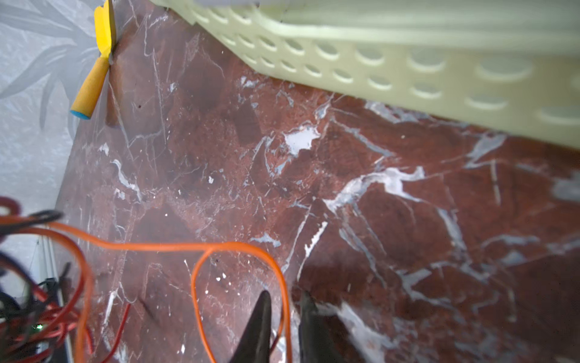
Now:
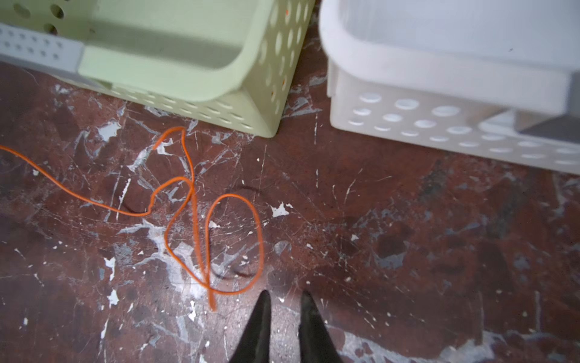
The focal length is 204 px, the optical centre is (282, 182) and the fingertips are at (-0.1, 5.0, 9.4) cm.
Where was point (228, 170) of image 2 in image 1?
out of view
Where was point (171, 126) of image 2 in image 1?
[423, 143]
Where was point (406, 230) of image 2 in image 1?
out of view
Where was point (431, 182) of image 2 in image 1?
out of view
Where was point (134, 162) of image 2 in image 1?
[336, 197]
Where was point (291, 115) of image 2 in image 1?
out of view
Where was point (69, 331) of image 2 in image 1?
out of view
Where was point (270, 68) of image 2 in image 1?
out of view
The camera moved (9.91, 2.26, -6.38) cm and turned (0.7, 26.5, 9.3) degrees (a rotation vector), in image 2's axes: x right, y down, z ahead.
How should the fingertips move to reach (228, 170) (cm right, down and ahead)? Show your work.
Match in image 1: out of view, so can't triangulate
Depth by eye ≈ 15.1 cm
Right of the camera = (x - centre x) * depth / focal length = (228 - 282) * 15.1 / 204 = -4.0 cm
Down from the camera = (y - centre y) * depth / focal length = (170 - 182) * 15.1 / 204 = -0.9 cm
Offset = (right, down, depth) - fingertips = (-4.0, -0.9, 15.1) - (-0.1, 5.0, 9.4) = (-3.9, -5.9, 5.7) cm
Between the fingers? no
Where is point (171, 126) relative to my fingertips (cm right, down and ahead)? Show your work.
Match in image 1: (423, 143)
Lens distortion: small
With the camera's turn undone = (423, 143) rotated by (-0.7, -26.5, -9.3) degrees = (305, 140)
Disparity in x = 305 - 171 = 134 px
Pixels from centre = 305 - 282 = 23 px
Depth = (focal length * move right - pixels from centre * move ahead) / disparity = (204 * 9.91 - 23 * (-6.38)) / 134 = (2021.64 - (-146.74)) / 134 = 2168.38 / 134 = 16.2 cm
Right of the camera ≈ -8.8 cm
Down from the camera ≈ -4.2 cm
Offset = (right, down, depth) - fingertips = (-8.8, -4.2, 16.2) - (-0.1, 5.0, 9.4) = (-8.7, -9.2, 6.8) cm
Between the fingers? no
